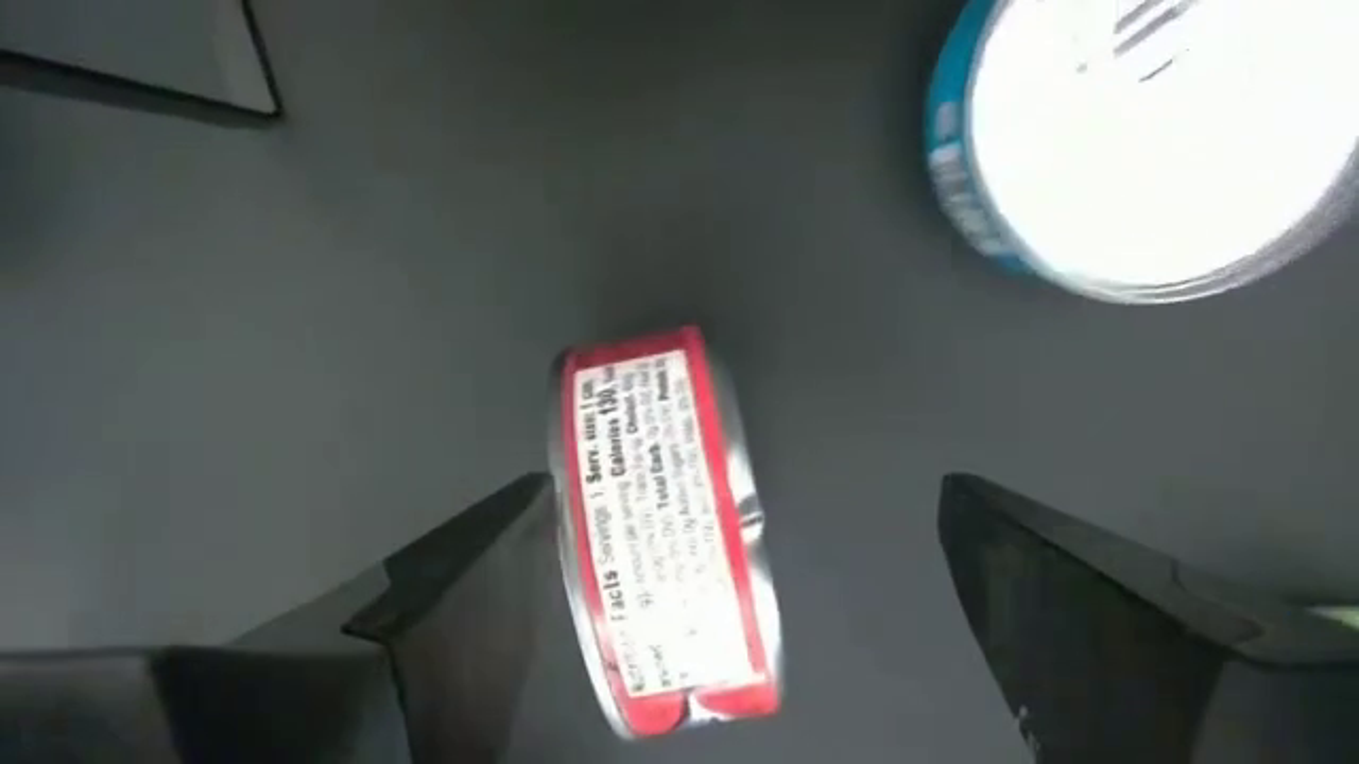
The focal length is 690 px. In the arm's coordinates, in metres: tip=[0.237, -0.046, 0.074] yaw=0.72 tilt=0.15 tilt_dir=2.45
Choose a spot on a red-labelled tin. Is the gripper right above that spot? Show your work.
Red-labelled tin: at (659, 542)
Where the gripper would land: (748, 502)
Gap right in the image ≈ -0.014 m
Gap up in the image ≈ -0.005 m
Image right, in the arm's axes = (cos(yaw), sin(yaw)) = (cos(0.72), sin(0.72)) = (0.752, 0.659)
Image up, in the arm's axes = (-sin(yaw), cos(yaw)) = (-0.659, 0.752)
Move = gap right × image right + gap up × image up = -0.014 × (0.752, 0.659) + (-0.005) × (-0.659, 0.752) = (-0.007, -0.013) m
Goal = tip + move = (0.237, -0.046) + (-0.007, -0.013) = (0.230, -0.059) m
Distance to move = √((-0.007)² + (-0.013)²) = 0.015 m
Lined up (within 0.02 m)? 0.015 < 0.02, so yes
